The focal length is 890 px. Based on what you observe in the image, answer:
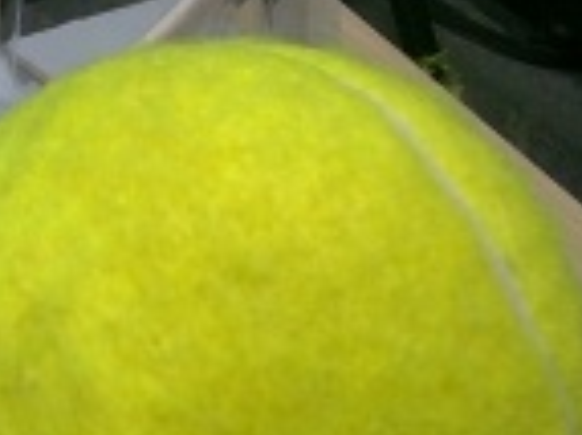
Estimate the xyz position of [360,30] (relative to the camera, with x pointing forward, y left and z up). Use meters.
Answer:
(0.565, -0.038, 0.112)

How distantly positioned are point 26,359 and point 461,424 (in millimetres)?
31

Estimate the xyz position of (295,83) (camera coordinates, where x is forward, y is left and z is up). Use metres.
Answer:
(0.070, 0.000, 0.010)

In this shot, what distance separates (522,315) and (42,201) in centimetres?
3.6

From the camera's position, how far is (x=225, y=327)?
6.0 centimetres

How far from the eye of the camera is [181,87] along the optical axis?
0.069 meters

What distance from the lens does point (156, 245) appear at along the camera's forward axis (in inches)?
2.41

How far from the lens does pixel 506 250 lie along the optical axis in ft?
0.227

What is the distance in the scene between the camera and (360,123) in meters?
0.068

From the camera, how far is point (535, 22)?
1.682 meters

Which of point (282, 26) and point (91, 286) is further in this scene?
point (282, 26)

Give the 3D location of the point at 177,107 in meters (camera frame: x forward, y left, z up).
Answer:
(0.067, 0.009, 0.008)

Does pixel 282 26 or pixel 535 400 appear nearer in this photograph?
pixel 535 400

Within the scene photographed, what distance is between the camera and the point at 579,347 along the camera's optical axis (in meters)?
0.073

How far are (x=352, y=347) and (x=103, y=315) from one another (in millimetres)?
17

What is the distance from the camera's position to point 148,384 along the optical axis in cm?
5.9

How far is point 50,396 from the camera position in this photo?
0.059 meters

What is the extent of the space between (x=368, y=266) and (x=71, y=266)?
2.1cm
